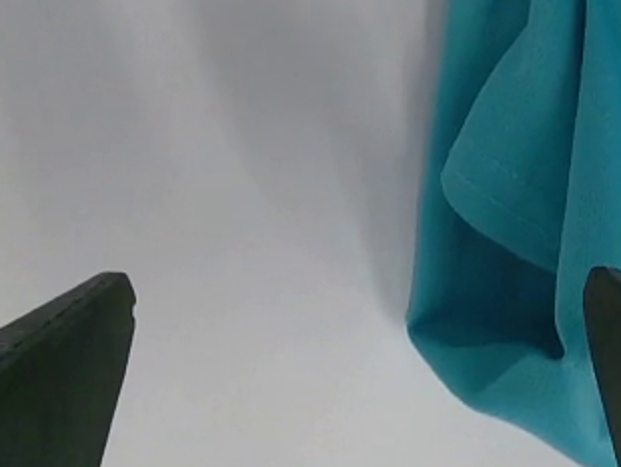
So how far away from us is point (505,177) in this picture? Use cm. 19.0
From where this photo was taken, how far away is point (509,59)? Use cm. 18.4
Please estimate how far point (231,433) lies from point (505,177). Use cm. 11.3
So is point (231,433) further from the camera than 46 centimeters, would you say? nope
